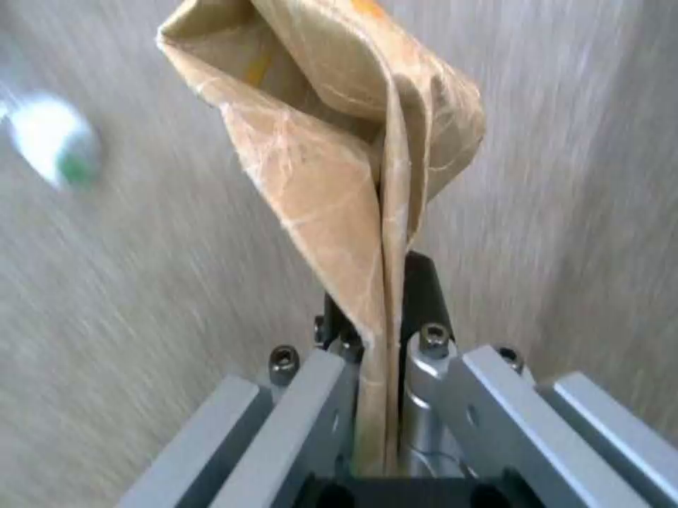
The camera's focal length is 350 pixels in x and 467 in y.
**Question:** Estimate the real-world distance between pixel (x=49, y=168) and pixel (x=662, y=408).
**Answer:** 39.8 centimetres.

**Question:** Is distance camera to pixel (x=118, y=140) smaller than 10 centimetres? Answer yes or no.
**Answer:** No.

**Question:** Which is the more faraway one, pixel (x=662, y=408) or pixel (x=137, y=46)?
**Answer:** Pixel (x=137, y=46).

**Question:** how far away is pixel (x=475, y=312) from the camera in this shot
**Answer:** 21.5 centimetres.

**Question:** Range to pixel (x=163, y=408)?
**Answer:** 19.8 centimetres.

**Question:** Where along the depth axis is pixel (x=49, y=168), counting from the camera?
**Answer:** 22.0 centimetres.

